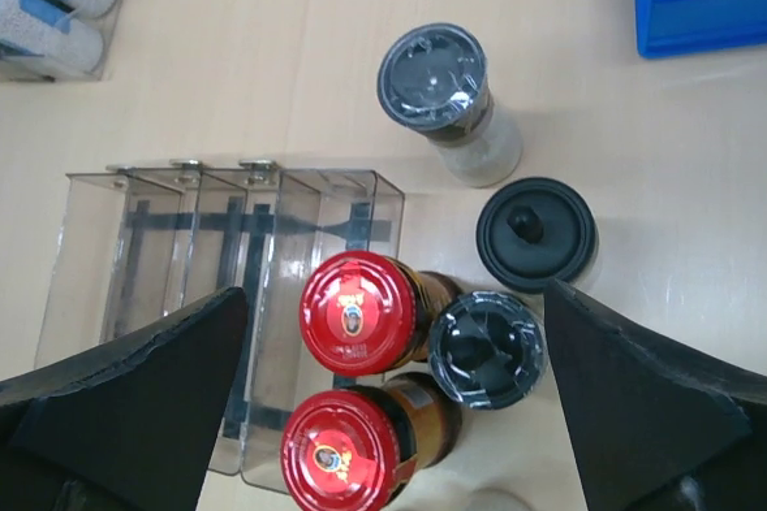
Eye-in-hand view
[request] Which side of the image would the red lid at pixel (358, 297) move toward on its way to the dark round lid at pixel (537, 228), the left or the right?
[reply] right
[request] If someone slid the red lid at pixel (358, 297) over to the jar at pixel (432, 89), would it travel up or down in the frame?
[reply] up
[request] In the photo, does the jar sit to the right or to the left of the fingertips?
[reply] right
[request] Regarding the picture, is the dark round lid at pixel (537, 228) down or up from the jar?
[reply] down
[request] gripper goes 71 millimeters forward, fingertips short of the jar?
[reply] yes
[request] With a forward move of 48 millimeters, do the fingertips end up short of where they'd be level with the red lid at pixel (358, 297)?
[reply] yes
